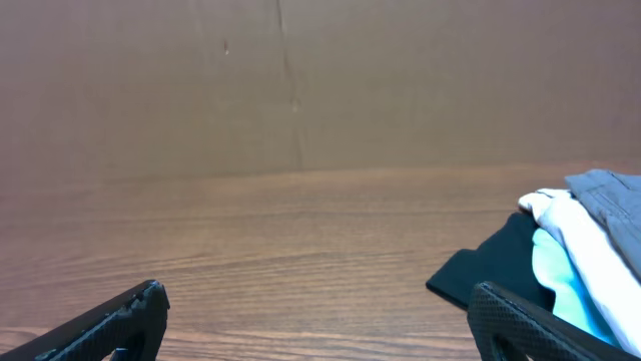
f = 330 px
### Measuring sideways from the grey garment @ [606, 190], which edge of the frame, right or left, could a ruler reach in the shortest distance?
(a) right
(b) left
(a)

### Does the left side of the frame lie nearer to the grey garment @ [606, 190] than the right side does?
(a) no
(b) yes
(a)

